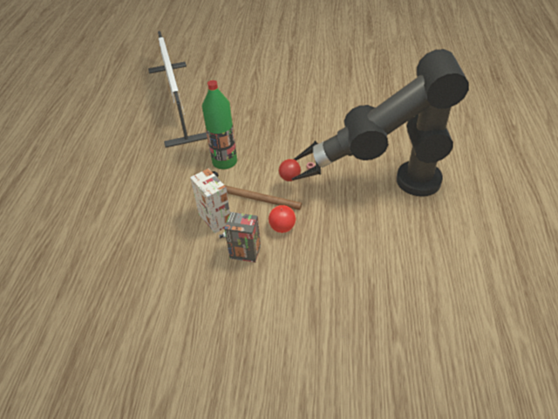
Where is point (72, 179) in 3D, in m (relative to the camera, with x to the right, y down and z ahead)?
(-0.694, -0.101, 1.671)

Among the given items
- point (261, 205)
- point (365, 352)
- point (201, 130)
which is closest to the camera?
point (365, 352)

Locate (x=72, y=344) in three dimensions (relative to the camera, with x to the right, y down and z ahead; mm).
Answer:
(-522, 341, 1257)

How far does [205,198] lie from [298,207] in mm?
296

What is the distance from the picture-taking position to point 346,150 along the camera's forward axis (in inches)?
55.68

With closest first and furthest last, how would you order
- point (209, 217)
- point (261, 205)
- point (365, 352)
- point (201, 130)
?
point (365, 352), point (209, 217), point (261, 205), point (201, 130)

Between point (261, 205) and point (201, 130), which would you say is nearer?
point (261, 205)

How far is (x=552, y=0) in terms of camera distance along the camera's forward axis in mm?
2402

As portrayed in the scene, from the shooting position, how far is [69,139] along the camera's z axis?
5.961ft

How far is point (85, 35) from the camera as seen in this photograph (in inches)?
92.09

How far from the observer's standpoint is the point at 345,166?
65.46 inches

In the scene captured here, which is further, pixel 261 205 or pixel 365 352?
pixel 261 205

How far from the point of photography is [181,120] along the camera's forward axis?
1.706 m

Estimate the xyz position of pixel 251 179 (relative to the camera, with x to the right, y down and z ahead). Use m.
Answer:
(-0.091, -0.100, 1.637)

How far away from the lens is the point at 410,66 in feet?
6.743

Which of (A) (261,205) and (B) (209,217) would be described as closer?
(B) (209,217)

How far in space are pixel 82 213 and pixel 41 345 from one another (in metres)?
0.450

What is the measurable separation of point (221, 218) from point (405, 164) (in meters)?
0.623

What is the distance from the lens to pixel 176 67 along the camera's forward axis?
2106 mm

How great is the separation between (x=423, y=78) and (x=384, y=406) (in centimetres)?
82.3

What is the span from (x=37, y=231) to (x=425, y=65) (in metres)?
1.234

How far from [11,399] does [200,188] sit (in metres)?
0.685

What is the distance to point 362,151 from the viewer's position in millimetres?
1389
